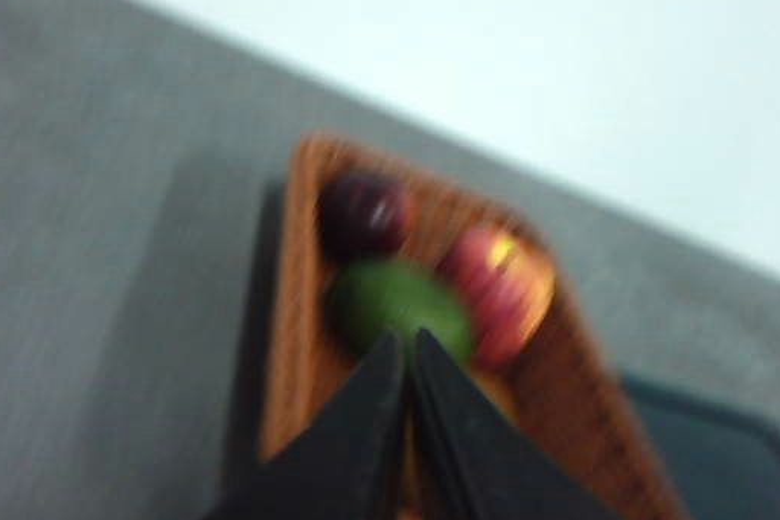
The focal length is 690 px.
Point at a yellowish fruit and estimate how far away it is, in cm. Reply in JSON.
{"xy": [398, 305], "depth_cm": 35.3}
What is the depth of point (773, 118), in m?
0.85
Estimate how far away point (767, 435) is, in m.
0.55
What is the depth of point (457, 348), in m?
0.36
